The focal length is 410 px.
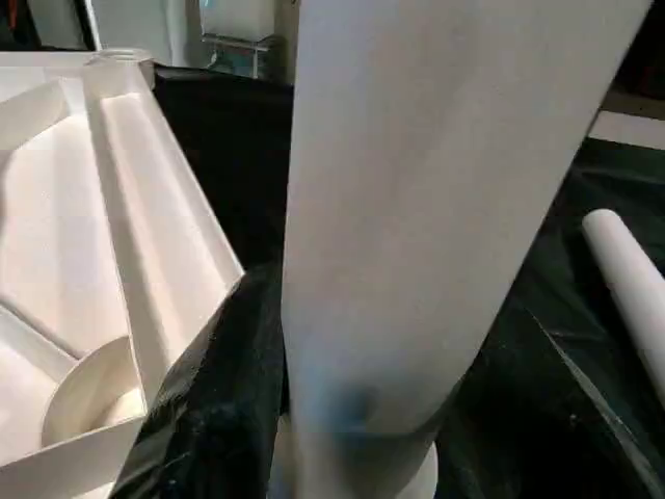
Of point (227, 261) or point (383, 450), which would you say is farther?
point (227, 261)

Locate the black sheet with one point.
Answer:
(234, 134)

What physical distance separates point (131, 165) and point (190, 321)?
0.139 meters

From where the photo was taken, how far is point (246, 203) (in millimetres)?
270

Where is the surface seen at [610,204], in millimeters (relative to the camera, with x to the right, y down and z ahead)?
(209, -34, 306)

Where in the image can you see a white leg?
(415, 228)

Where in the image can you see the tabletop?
(223, 156)

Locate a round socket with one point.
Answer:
(87,400)

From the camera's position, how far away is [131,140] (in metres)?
0.281

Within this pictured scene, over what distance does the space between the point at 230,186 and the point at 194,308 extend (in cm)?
13.1

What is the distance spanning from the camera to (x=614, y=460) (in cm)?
5.5

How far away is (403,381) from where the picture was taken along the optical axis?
0.072m

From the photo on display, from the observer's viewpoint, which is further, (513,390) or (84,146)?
(84,146)

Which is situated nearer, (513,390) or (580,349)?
(513,390)

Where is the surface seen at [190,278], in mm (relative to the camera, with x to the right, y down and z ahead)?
(-64, 13, 186)

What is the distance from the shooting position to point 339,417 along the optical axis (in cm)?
7.9

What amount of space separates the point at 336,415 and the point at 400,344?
0.93 inches

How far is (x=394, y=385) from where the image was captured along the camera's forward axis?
0.236 ft

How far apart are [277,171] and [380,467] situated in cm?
24.8

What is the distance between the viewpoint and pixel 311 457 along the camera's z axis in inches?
3.56

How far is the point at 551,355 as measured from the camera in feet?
0.231
